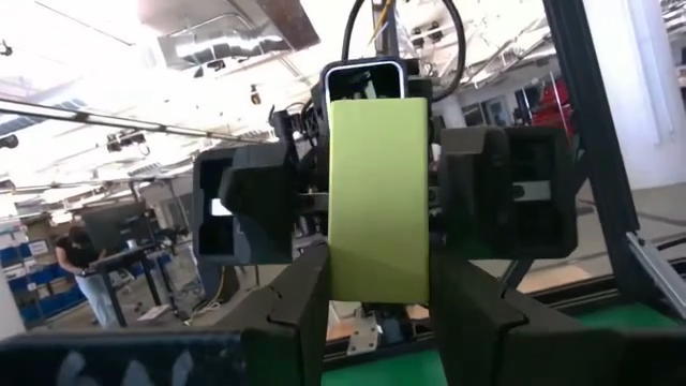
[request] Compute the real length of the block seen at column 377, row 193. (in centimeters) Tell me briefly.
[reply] 5.6 cm.
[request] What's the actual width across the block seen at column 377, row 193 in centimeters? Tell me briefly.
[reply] The block seen at column 377, row 193: about 2.6 cm.
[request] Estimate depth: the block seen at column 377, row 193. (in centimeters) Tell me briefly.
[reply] 9.5 cm from the camera.
